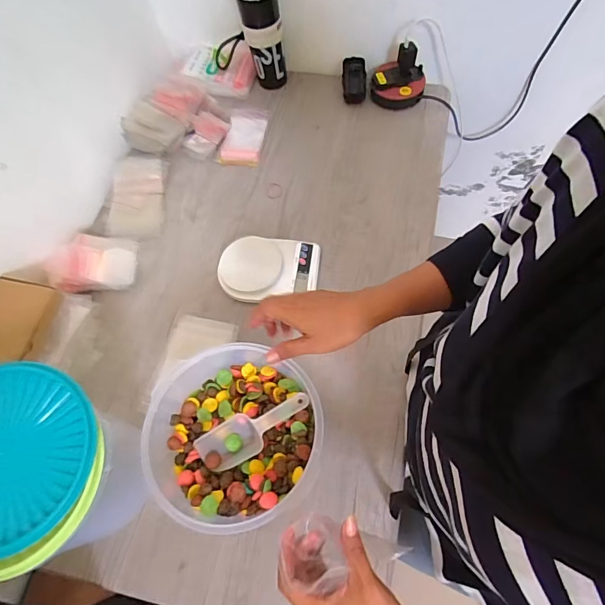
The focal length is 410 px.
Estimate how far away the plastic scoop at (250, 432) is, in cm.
52.0
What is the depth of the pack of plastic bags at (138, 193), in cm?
84.4
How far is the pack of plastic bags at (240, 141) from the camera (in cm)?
90.8
